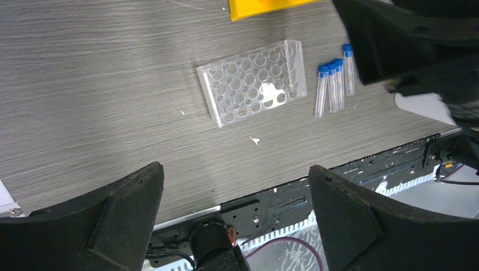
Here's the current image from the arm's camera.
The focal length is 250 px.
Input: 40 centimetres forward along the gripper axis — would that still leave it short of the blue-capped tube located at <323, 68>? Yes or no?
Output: No
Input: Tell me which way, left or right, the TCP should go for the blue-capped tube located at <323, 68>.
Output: right
